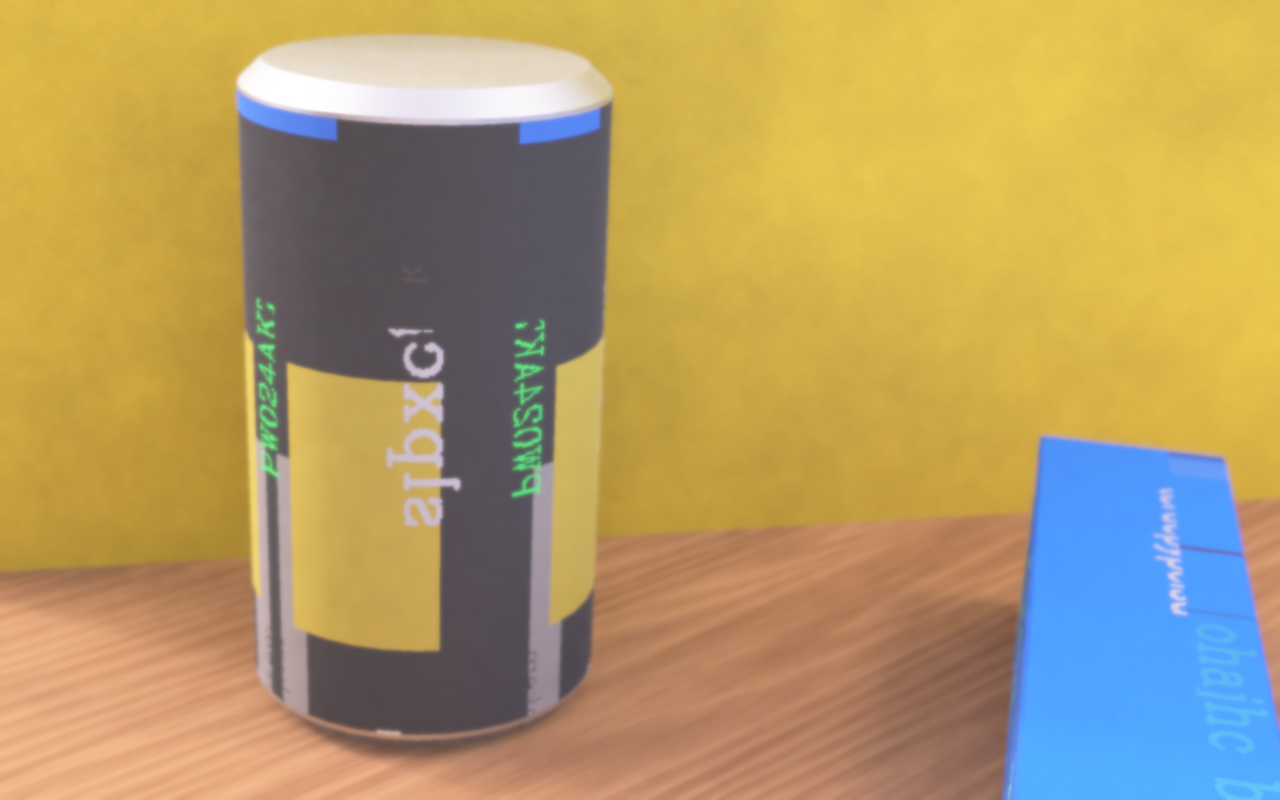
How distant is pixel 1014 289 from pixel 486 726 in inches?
6.93

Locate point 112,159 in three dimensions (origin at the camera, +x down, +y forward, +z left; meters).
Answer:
(-0.050, 0.371, 0.109)

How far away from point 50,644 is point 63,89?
0.11m

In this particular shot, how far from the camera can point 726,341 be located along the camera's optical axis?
41.7 centimetres

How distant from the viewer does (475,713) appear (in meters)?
0.33

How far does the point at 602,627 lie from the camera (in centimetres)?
38.3

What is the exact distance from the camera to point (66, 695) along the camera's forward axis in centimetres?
34.6

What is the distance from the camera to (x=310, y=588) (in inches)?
12.75

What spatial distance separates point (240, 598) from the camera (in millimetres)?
388

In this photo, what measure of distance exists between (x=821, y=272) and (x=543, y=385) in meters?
0.12

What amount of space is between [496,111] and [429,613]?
3.54 inches

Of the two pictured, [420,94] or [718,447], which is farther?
[718,447]

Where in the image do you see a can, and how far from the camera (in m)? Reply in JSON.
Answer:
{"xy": [423, 378], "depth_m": 0.305}

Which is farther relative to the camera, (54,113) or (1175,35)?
(1175,35)

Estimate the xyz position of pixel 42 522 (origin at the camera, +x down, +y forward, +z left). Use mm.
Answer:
(27, 394, 131)

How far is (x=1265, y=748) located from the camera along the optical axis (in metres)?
0.27

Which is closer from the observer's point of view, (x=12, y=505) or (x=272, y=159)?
(x=272, y=159)

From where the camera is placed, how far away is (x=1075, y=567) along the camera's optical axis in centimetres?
32.4
